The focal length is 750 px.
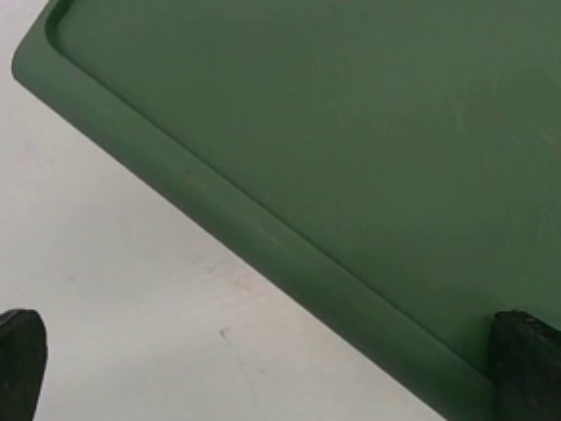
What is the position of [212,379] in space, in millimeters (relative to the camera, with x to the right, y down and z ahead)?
(-35, 88, 386)

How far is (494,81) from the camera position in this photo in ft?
0.498

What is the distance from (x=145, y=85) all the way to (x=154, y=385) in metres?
0.261

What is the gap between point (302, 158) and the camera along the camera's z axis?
0.158 m

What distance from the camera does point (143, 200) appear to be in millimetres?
400

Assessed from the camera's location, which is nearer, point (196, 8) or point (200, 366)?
point (196, 8)

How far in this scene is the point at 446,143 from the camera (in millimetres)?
152

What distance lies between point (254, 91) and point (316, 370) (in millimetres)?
239

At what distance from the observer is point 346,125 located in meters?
0.157

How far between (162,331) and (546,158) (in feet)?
0.924

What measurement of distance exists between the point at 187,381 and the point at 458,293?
265 millimetres

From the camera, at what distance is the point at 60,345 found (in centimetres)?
40.7

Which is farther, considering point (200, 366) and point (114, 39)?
point (200, 366)

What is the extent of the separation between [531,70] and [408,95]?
0.081 feet

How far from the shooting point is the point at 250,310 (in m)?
0.384

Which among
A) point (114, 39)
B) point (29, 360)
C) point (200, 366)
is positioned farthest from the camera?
point (200, 366)

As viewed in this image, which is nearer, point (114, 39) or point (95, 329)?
point (114, 39)

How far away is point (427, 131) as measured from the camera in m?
0.154

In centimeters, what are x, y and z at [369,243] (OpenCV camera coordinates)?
(1.8, 0.7, 15.4)

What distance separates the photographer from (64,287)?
40.8 cm

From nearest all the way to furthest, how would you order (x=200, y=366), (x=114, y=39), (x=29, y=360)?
(x=29, y=360) → (x=114, y=39) → (x=200, y=366)

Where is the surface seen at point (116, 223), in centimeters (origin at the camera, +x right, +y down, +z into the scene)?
(-8.8, 0.7, 40.3)
